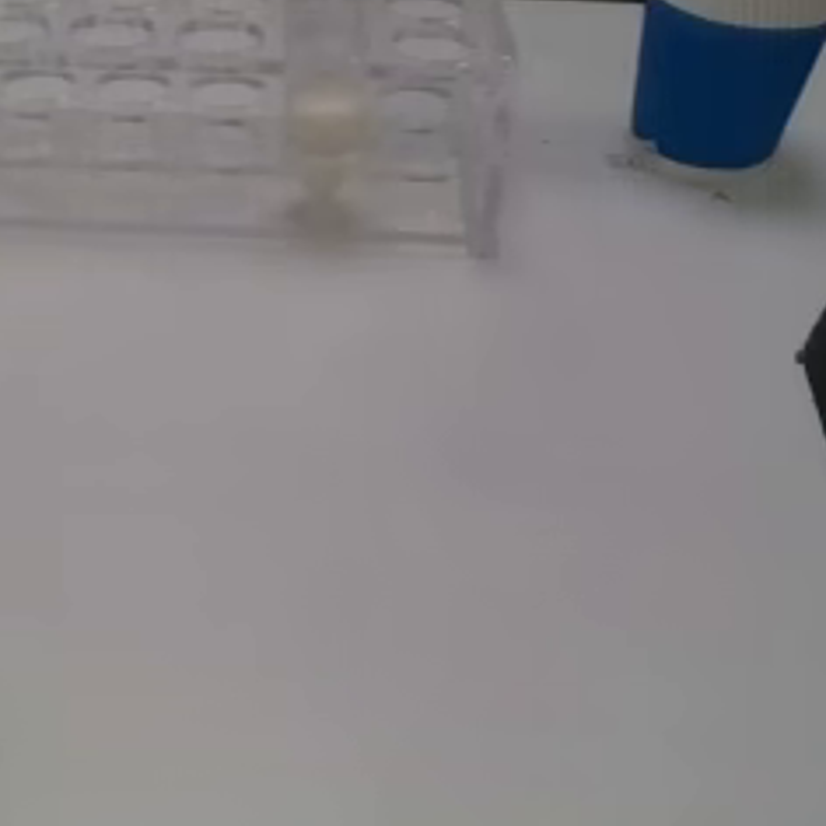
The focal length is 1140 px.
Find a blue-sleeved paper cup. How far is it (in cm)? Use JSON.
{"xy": [743, 1], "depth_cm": 40.2}
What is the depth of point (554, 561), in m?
0.303
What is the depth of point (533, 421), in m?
0.345
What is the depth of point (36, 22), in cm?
40.9
